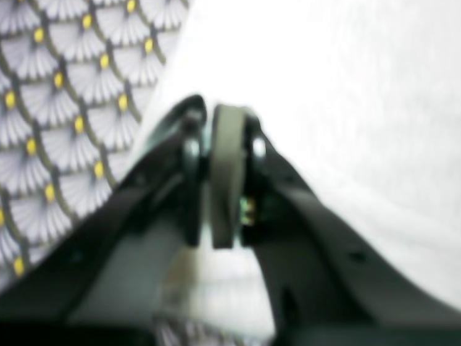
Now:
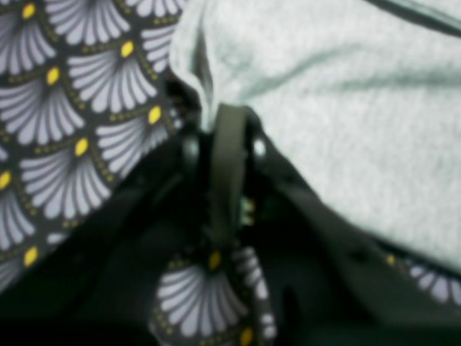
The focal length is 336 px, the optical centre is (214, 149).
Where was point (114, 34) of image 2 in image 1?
[89, 161]
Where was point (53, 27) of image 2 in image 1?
[47, 158]
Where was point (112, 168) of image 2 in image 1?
hidden
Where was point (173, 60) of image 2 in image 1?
hidden
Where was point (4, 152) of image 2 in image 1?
[17, 245]
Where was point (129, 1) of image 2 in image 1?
[98, 138]
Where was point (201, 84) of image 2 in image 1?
hidden
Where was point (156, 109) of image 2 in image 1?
hidden
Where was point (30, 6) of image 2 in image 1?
[31, 144]
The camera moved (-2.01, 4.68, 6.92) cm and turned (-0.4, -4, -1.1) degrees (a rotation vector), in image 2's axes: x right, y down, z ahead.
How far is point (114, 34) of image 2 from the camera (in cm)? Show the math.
Same point in image 1: (89, 161)
Lens distortion: small
With the camera's turn undone = (89, 161) rotated by (0.4, 4, 1.1) degrees = (115, 156)
Parallax in y = 156 - 34 = 122 px
Pixels from centre = 156 - 149 = 7 px
Depth = (focal length * move down - pixels from centre * move ahead) / parallax = (336 * 4.68 - 7 * 6.92) / 122 = (1572.48 - 48.44) / 122 = 1524.04 / 122 = 12.5 cm
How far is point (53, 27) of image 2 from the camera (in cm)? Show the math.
Same point in image 1: (47, 158)
Lens distortion: small
With the camera's turn undone = (47, 158) rotated by (0.4, 4, 1.1) degrees = (75, 153)
Parallax in y = 153 - 27 = 126 px
Pixels from centre = 153 - 149 = 4 px
Depth = (focal length * move down - pixels from centre * move ahead) / parallax = (336 * 4.68 - 4 * 6.92) / 126 = (1572.48 - 27.68) / 126 = 1544.8 / 126 = 12.3 cm
